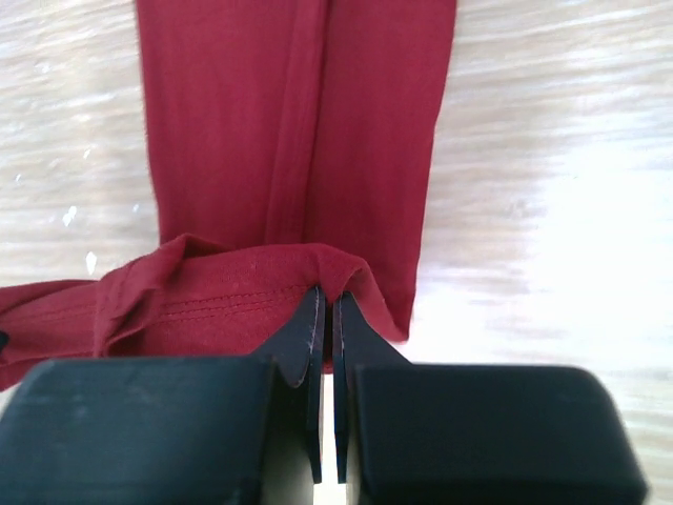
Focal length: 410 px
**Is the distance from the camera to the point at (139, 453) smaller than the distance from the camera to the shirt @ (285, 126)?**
Yes

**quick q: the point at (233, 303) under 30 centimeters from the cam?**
Yes

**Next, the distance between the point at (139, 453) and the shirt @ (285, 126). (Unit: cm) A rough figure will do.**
25 centimeters

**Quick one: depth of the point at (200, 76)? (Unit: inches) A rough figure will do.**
11 inches

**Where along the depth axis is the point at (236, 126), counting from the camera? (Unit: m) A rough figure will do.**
0.28 meters

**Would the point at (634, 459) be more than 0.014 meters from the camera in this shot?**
Yes

